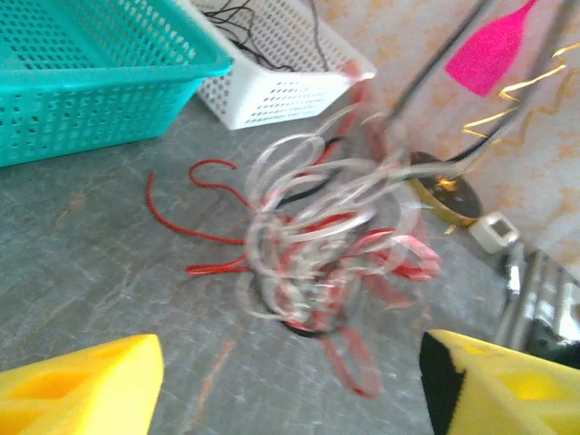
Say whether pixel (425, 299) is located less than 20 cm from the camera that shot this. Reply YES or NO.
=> NO
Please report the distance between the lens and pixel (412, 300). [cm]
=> I'd say 39.3 cm.
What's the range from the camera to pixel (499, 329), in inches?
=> Close to 17.0 in.
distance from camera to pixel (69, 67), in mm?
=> About 377 mm from the camera.
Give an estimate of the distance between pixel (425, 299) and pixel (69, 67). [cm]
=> Best guess: 46.7 cm.
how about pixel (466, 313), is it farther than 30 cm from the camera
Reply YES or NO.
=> YES
